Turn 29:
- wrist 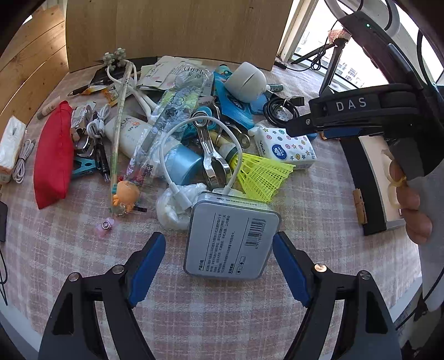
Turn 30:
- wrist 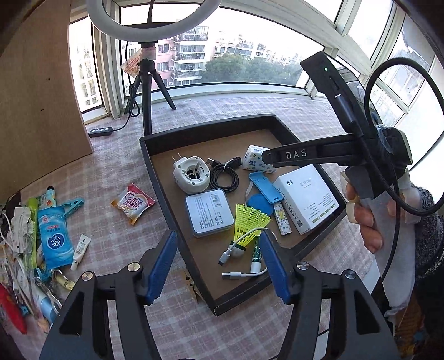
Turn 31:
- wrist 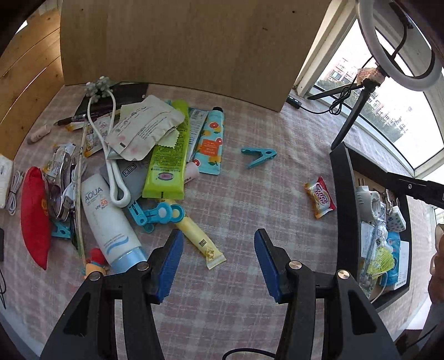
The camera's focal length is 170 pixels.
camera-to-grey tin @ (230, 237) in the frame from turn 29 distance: 0.116 m
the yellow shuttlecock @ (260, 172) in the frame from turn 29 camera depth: 0.169 m
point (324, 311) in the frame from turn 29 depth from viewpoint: 0.042 m
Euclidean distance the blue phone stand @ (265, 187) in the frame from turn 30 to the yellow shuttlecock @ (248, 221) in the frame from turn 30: 0.102 m
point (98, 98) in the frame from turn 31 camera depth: 0.208 m
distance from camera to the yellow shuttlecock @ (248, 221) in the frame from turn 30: 0.236 m
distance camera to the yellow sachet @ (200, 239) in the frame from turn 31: 0.172 m
